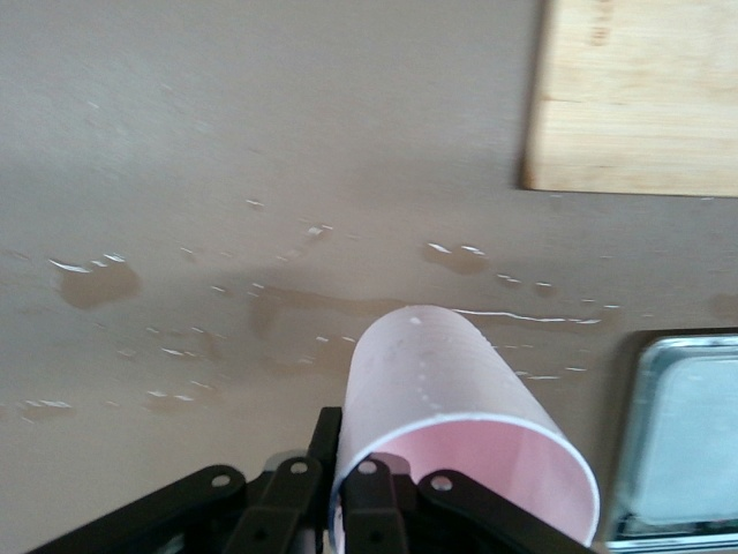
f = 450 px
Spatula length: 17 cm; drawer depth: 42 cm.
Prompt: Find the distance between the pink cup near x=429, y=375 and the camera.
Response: About 12.2 centimetres.

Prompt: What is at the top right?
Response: a wooden board

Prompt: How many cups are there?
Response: one

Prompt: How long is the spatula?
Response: 17 cm

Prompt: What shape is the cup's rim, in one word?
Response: round

